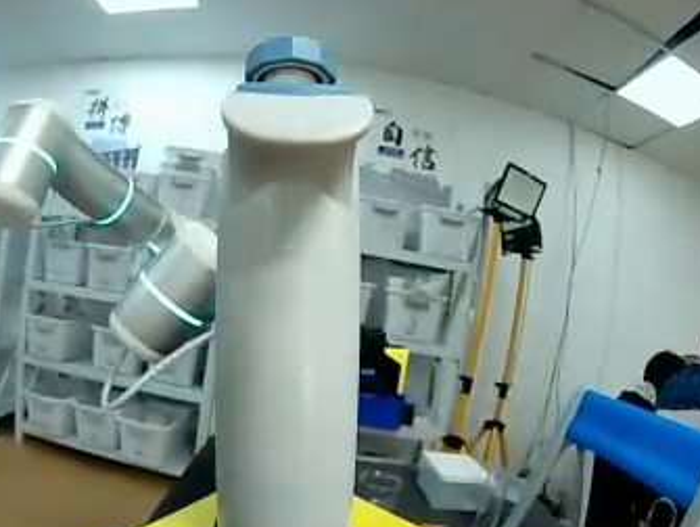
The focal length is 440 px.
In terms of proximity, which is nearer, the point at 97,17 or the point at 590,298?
the point at 97,17

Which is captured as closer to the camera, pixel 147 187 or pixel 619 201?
pixel 147 187

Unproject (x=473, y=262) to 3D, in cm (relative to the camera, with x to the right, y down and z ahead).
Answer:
(61.2, -1.9, 214.0)

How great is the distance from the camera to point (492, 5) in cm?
187.7

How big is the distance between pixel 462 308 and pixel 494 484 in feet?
5.655

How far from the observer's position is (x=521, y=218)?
2.035 meters

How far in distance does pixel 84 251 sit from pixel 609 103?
10.764ft

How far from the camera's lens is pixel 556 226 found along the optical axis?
107.20 inches

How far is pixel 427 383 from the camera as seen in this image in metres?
2.544

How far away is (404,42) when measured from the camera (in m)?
2.392

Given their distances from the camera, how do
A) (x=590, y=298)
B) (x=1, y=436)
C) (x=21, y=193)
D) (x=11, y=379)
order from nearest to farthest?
(x=21, y=193) → (x=1, y=436) → (x=11, y=379) → (x=590, y=298)

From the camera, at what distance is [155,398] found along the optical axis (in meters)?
2.258

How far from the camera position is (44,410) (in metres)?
1.860

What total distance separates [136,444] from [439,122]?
8.512 ft

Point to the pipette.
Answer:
(289, 456)

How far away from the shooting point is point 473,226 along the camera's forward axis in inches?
83.49

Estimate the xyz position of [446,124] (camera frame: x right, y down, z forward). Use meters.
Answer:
(0.636, -0.912, 2.739)

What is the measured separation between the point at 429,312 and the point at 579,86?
5.808ft
